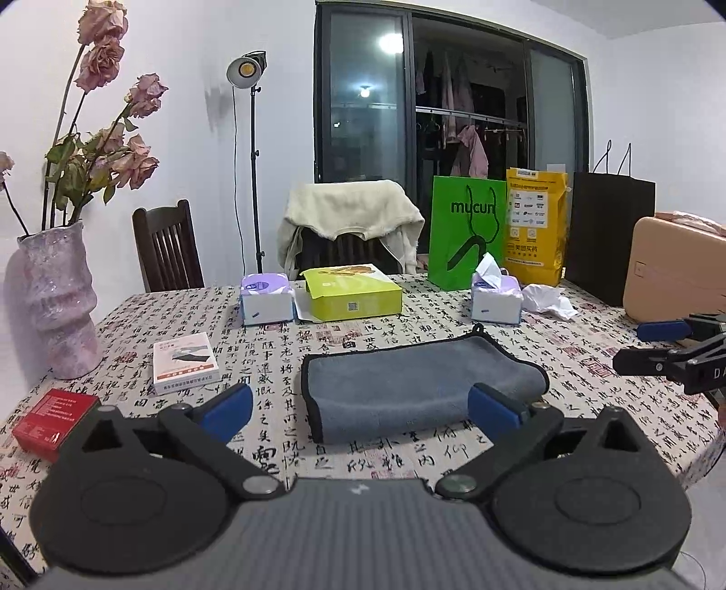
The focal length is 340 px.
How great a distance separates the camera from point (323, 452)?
1.049 ft

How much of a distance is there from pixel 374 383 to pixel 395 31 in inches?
97.19

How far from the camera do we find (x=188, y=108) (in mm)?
1194

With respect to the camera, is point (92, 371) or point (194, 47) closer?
point (92, 371)

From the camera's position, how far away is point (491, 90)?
9.898ft

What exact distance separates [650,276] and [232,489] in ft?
2.587

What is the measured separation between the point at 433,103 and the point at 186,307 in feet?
10.807

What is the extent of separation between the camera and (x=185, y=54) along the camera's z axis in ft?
3.360

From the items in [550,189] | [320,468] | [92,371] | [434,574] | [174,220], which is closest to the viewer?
[434,574]

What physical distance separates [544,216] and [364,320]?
1.776 feet

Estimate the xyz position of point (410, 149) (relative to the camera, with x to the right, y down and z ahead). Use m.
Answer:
(0.339, -1.051, 2.142)

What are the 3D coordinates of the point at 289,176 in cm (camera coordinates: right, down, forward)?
(-43.0, -75.6, 190.5)

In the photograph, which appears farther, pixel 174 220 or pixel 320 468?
pixel 174 220

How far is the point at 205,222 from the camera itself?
4.918 feet

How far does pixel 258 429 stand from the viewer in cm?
35.0

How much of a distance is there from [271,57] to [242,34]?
0.261 meters

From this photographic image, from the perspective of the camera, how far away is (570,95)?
2146 mm

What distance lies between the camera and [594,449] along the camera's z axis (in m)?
0.061

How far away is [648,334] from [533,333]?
330 mm

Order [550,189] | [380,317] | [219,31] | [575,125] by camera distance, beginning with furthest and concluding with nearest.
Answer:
[575,125] → [219,31] → [550,189] → [380,317]

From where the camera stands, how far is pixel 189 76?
112.4 cm

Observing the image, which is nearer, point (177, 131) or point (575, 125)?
point (177, 131)

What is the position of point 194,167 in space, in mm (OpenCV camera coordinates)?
(-770, -628, 1343)
